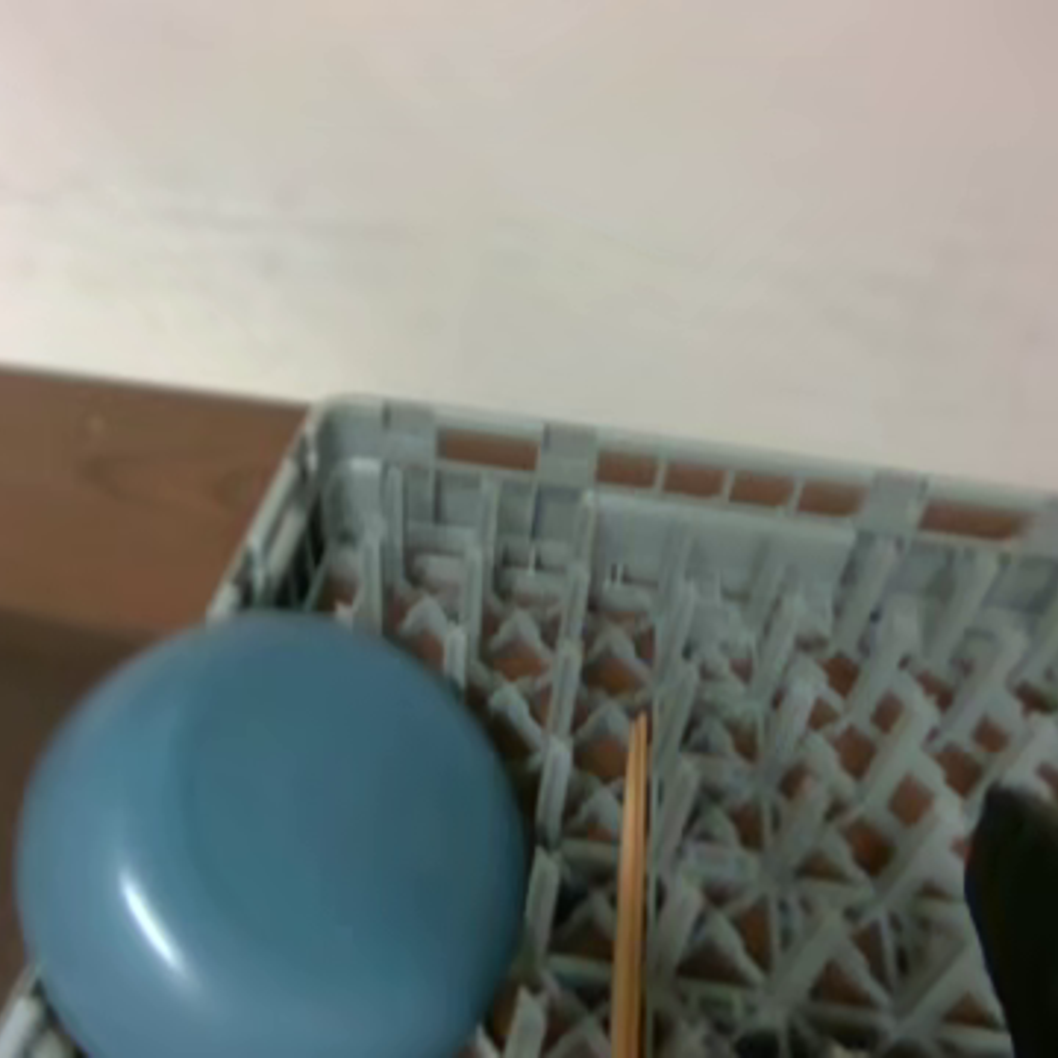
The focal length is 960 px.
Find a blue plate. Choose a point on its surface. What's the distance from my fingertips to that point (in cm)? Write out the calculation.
Where the fingertips would meet: at (482, 874), depth ≈ 9.5 cm
Blue plate: at (274, 841), depth ≈ 32.1 cm
Ahead = object depth − fingertip depth = 32.1 − 9.5 = 22.6 cm
Right of the fingertips ≈ -7.1 cm
Down from the fingertips ≈ 7.2 cm
Straight-line distance = √(ahead² + right² + down²) = √(22.6² + (-7.1)² + 7.2²) = 24.8 cm
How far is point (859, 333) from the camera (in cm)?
61.9
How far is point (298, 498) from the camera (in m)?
0.533
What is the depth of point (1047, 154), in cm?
53.6
